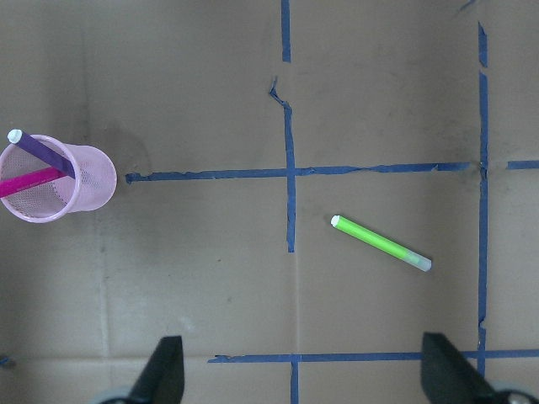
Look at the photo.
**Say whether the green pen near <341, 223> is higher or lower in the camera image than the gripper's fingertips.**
higher

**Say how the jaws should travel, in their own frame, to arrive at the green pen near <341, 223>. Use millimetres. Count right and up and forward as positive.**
(+73, +3, +320)

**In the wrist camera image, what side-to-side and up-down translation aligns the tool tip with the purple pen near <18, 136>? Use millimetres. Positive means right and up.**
(-258, +101)

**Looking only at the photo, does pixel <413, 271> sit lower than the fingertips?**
no

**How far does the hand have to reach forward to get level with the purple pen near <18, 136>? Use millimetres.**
227

